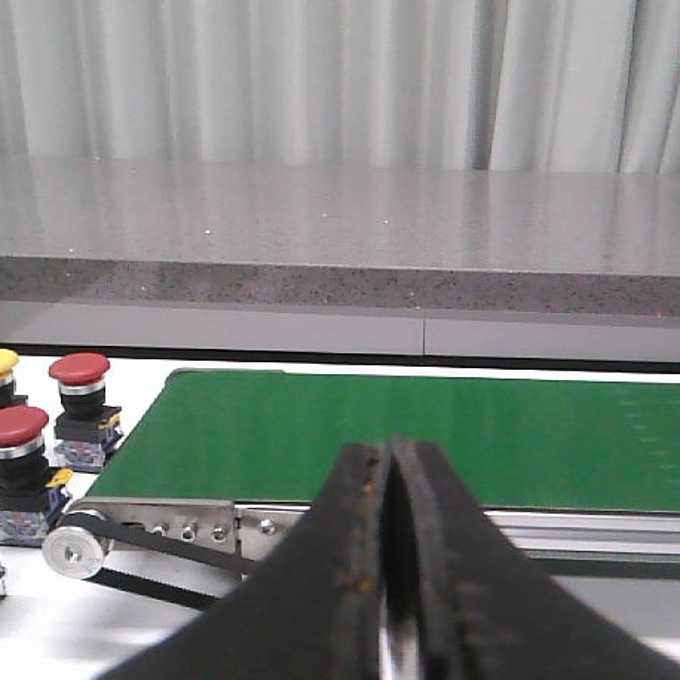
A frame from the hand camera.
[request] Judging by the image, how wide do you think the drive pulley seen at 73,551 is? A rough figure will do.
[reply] 28 mm
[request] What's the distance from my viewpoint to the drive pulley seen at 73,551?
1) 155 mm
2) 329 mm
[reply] 2) 329 mm
